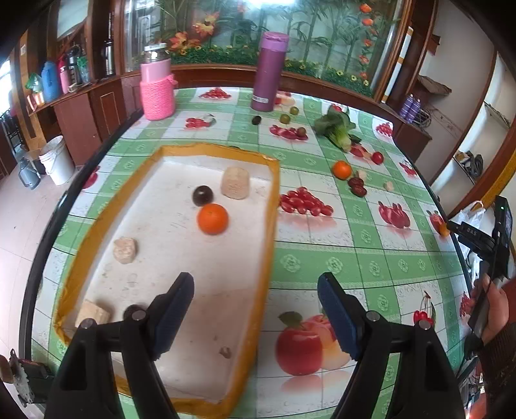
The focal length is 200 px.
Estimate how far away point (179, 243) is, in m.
0.214
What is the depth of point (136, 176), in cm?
22.7
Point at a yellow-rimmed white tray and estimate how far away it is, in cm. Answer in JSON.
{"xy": [153, 210], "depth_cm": 23.4}
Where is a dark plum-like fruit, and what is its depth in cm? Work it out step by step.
Location: (203, 195)
Opposite edges: (192, 199), (212, 191)
Size in pixels = √((212 − 192)² + (199 − 191)²) = 22 px
Actual size ≈ 2.7 cm
Depth = focal length × actual size / size in pixels = 200 × 2.7 / 22 = 24.5 cm
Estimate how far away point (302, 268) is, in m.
0.219
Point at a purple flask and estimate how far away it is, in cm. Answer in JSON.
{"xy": [273, 73], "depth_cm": 37.4}
